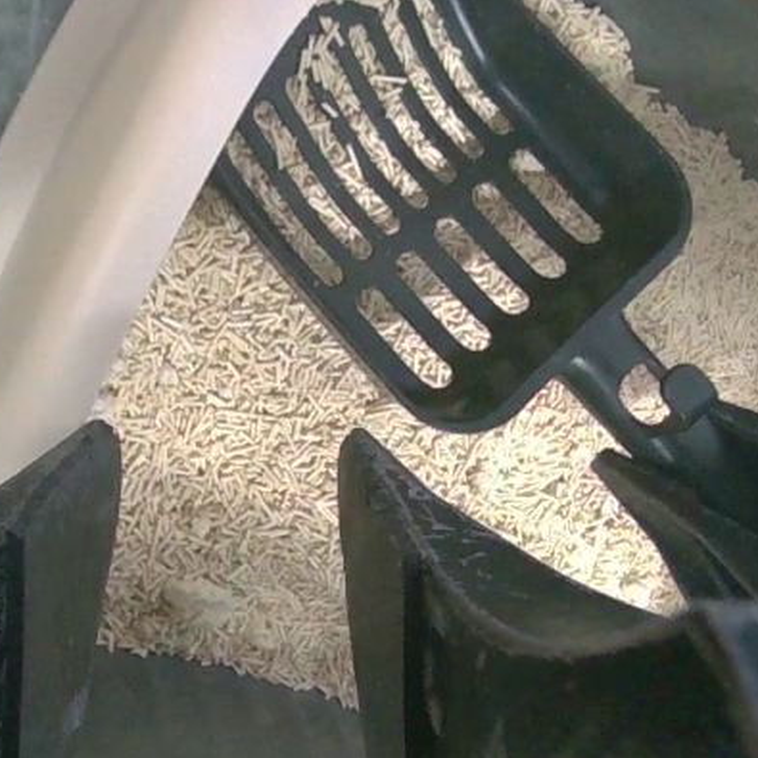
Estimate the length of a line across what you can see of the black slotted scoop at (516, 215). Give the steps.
Real size: about 9.9 cm
Endpoints: (363, 364), (624, 112)
Size in pixels = sqrt((624 - 363)^2 + (364 - 112)^2) = 363 px
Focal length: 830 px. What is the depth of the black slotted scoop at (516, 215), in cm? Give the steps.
Distance from the camera = focal length * real size / size in pixels = 830 * 9.9 / 363 = 22.6 cm
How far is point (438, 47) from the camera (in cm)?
23.5
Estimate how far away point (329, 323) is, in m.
0.234
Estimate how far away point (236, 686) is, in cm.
26.4
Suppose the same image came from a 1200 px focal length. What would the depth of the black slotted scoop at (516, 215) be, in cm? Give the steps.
Distance from the camera = focal length * real size / size in pixels = 1200 * 9.9 / 363 = 32.7 cm
